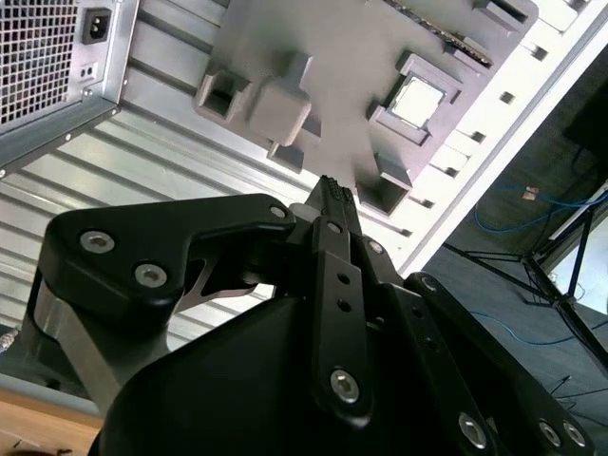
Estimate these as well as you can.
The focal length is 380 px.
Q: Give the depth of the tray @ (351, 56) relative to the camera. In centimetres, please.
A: 31.1 centimetres.
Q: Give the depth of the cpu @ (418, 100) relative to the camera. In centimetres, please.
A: 31.4 centimetres.
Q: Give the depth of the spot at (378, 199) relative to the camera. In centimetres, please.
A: 36.1 centimetres.
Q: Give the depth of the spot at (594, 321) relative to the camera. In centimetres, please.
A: 153.4 centimetres.
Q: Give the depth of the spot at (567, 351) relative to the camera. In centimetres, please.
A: 169.7 centimetres.
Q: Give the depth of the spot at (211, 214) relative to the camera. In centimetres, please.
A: 9.9 centimetres.
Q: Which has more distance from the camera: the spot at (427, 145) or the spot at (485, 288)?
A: The spot at (485, 288).
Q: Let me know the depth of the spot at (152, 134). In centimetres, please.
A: 36.2 centimetres.
